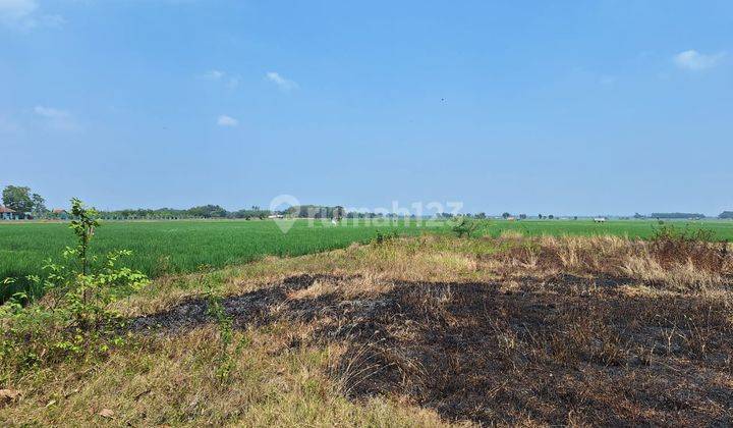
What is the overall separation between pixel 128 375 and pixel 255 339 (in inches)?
57.1

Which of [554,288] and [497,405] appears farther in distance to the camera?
[554,288]

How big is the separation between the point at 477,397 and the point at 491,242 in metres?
17.4

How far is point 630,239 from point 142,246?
24792 millimetres

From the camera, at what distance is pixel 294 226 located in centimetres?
5681

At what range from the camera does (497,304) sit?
21.3 feet

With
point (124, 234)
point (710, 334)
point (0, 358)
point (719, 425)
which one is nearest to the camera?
point (719, 425)

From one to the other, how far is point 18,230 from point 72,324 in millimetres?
45981

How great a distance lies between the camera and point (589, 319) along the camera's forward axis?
5398 mm

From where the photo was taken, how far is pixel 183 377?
377 centimetres

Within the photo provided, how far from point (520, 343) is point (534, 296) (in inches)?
118

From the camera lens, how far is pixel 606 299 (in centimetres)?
700

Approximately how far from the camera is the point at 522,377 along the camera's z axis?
3814mm

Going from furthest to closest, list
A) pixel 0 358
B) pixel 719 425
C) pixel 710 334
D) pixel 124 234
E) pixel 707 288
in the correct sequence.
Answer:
pixel 124 234 > pixel 707 288 > pixel 710 334 > pixel 0 358 > pixel 719 425

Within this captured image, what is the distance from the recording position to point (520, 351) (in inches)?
176

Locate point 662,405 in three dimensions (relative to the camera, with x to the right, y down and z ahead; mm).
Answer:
(2563, 1654, 3326)

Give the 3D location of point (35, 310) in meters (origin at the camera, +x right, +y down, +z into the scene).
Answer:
(-3.35, 0.97, 3.88)

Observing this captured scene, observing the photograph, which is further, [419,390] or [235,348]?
[235,348]

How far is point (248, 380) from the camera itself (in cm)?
371

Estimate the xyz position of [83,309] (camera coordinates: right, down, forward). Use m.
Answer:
(-3.11, 1.05, 4.23)

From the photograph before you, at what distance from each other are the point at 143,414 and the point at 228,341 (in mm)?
953

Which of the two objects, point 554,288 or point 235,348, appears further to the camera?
point 554,288

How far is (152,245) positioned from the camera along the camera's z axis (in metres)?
20.2
